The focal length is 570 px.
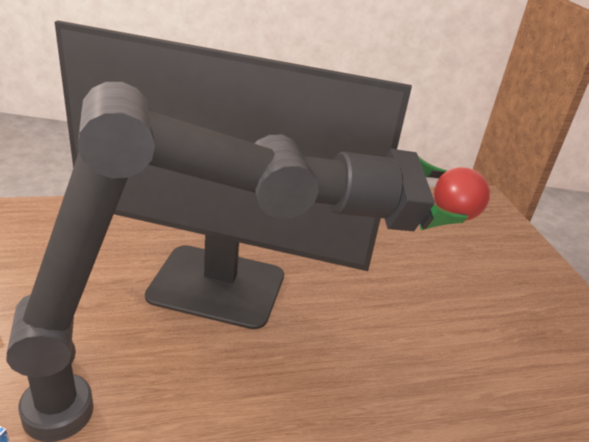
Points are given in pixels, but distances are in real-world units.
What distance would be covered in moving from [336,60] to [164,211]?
6.044ft

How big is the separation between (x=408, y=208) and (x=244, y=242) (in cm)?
36.4

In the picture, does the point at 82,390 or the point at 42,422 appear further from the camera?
the point at 82,390

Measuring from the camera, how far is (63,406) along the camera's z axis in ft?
2.42

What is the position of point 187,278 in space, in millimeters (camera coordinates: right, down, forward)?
(-193, 104, 1018)

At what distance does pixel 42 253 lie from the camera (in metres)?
1.05

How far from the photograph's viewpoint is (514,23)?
2.44 metres

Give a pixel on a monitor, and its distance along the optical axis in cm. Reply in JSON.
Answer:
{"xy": [249, 115], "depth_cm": 82.2}

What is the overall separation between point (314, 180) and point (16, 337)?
0.38 meters

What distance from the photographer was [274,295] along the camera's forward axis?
1.01 metres

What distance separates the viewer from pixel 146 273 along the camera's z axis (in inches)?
40.63

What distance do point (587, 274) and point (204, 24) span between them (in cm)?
195.4

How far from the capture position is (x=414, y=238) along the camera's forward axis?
1.22 meters

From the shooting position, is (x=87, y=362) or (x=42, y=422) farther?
(x=87, y=362)

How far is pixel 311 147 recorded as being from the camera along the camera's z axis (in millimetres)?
828

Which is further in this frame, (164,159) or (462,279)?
(462,279)

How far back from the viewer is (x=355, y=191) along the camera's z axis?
645 millimetres

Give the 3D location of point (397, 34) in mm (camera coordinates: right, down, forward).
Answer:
(456, -825, 2512)
